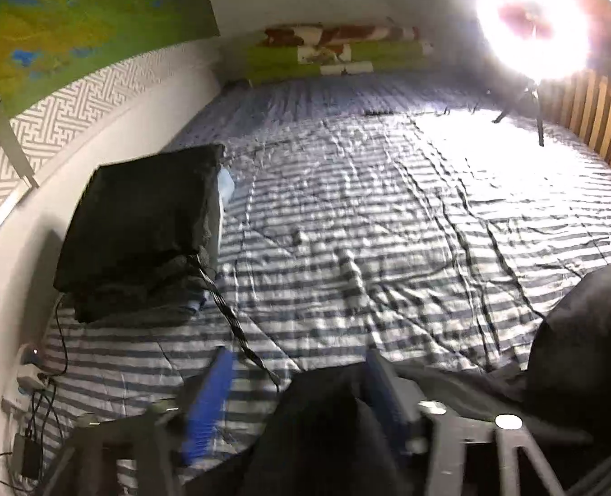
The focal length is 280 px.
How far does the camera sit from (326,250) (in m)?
0.34

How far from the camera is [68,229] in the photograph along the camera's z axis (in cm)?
28.6

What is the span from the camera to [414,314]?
0.842ft

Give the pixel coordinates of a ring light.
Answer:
(531,20)

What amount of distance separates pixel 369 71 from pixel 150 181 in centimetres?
111.5

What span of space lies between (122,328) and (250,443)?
24.5 centimetres

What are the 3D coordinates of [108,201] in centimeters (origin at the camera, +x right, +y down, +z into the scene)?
(-26.9, -7.2, 31.0)

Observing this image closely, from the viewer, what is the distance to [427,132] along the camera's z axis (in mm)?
521

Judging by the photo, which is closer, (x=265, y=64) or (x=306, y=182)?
(x=306, y=182)

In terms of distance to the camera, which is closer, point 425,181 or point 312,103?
point 425,181

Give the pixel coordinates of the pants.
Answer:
(323, 467)

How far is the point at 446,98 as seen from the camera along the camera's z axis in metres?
0.69

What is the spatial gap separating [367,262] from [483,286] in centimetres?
13.8

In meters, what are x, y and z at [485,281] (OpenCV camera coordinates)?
(0.202, 0.032, 0.262)

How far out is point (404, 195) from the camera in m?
0.38

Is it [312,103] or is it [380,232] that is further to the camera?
[312,103]

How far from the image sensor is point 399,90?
0.78 meters

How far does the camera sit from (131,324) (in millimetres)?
313

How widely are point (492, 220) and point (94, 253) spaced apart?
0.52 metres
